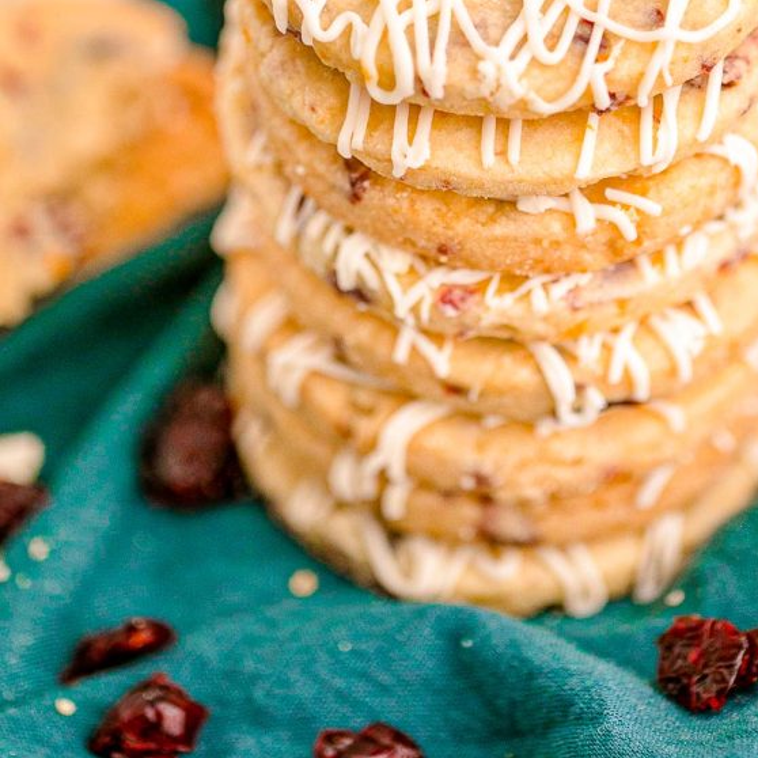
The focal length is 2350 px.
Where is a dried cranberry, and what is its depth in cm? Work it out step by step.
Pixel: (190, 451)
Edges: (184, 508), (200, 382)
Apparent size = √((200 - 184)² + (508 - 382)²) = 127 px
Real size ≈ 1.4 cm
Depth = focal length × real size / apparent size = 2350 × 1.4 / 127 = 25.9 cm
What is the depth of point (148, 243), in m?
0.269
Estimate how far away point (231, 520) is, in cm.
25.5
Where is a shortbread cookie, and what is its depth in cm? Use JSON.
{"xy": [488, 287], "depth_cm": 21.6}
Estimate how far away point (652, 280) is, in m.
0.217
